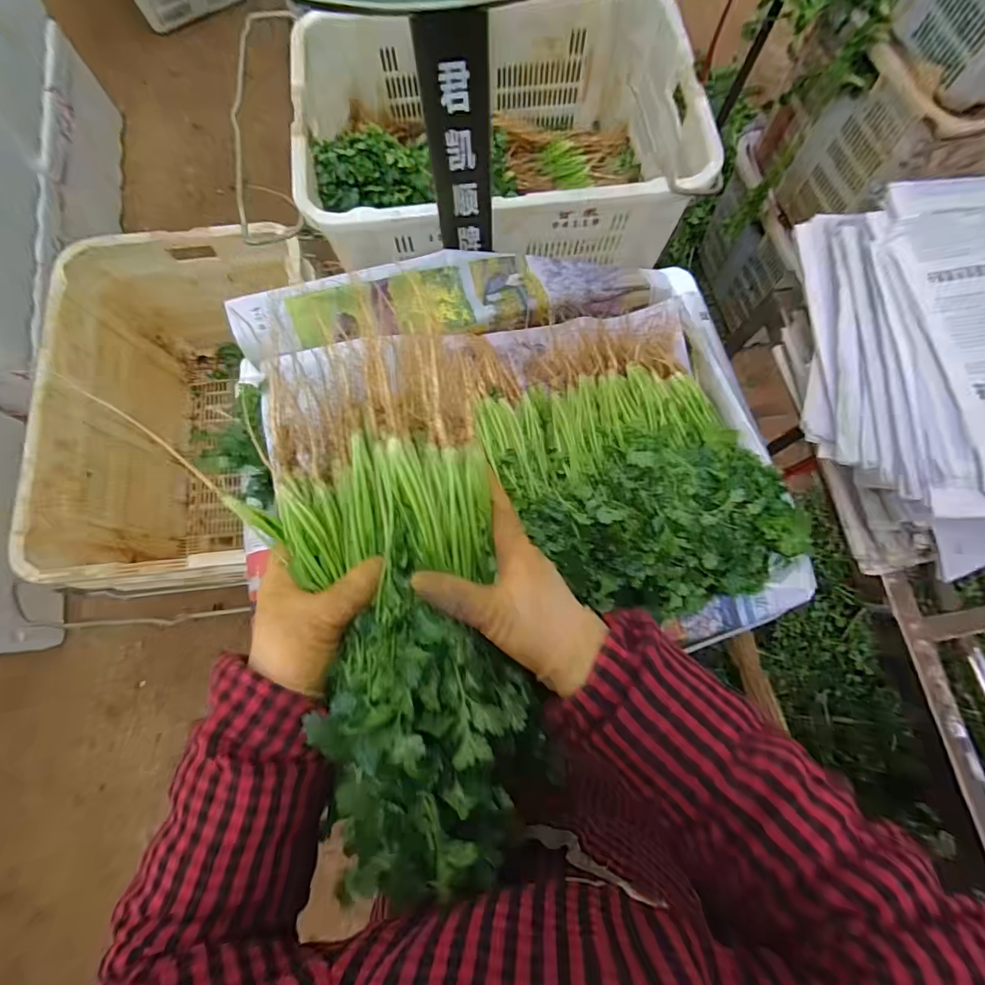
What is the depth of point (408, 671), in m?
0.27
